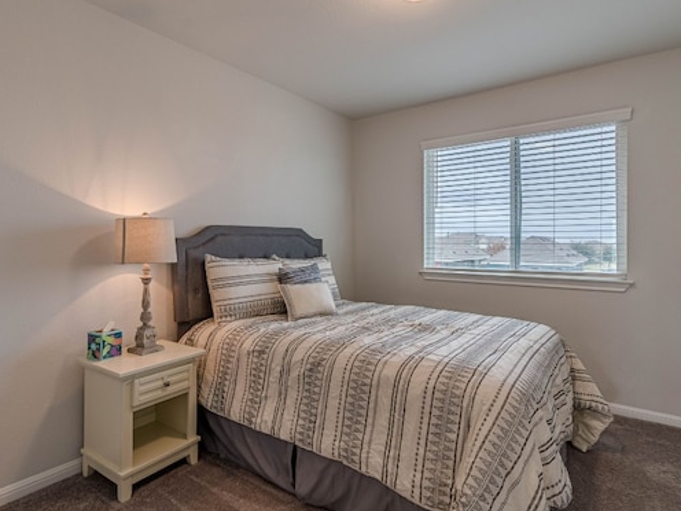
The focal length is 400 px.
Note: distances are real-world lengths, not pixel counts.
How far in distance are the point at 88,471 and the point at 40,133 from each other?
5.77 feet

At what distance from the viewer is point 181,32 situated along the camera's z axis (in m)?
2.43

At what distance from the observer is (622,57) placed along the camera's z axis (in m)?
2.72

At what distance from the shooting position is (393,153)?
3.93 metres

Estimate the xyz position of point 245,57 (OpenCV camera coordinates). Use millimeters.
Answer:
(-681, -1419, 2764)

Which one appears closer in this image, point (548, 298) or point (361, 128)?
point (548, 298)

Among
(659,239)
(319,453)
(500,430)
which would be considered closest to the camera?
(500,430)

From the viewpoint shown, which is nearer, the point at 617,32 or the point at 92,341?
the point at 92,341

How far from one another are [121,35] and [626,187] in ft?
11.4

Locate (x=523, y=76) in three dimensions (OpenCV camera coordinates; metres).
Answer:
(1.44, -1.41, 3.05)

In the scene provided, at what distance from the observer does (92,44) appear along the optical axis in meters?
2.15

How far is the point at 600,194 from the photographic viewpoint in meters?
2.92

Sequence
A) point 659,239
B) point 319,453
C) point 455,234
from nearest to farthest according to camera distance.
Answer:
point 319,453 → point 659,239 → point 455,234

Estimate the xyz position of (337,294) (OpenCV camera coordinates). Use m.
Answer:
(-0.03, 0.30, 3.10)

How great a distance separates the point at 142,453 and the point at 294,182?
2.30 meters

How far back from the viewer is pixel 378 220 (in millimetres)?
4065

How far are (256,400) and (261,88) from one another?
2380 millimetres

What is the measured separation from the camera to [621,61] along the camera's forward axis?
9.08ft

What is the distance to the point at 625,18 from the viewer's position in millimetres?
2250

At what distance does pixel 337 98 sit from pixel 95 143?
209 centimetres

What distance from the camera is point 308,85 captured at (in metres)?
3.29

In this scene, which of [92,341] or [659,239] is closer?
[92,341]

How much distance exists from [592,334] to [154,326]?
3058 mm
